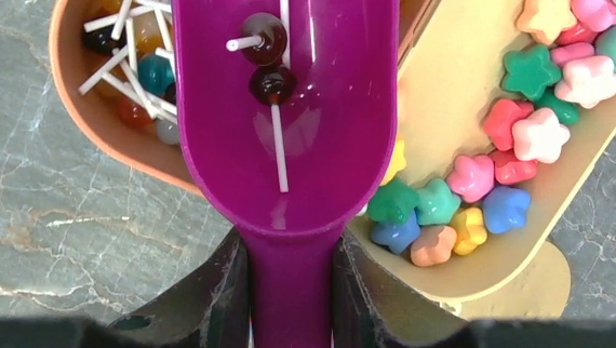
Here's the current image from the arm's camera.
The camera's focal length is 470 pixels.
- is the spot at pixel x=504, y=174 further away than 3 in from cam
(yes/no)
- Yes
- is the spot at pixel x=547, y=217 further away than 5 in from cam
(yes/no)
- Yes
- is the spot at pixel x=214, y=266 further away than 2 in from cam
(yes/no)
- Yes
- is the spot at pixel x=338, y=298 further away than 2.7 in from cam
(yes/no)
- Yes
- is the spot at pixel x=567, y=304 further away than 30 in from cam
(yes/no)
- No
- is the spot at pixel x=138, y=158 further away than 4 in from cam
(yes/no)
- Yes
